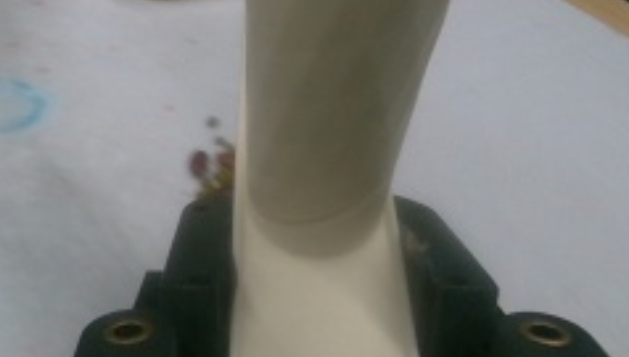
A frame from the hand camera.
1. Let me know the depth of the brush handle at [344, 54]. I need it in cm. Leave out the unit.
7
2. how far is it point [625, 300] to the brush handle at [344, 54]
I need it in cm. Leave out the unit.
23
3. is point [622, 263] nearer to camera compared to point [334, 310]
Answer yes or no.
No.
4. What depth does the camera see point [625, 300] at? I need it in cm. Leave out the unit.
25
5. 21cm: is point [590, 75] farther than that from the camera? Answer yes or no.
Yes.
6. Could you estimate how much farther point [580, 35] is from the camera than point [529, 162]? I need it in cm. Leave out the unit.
11
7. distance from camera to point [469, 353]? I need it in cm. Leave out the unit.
8
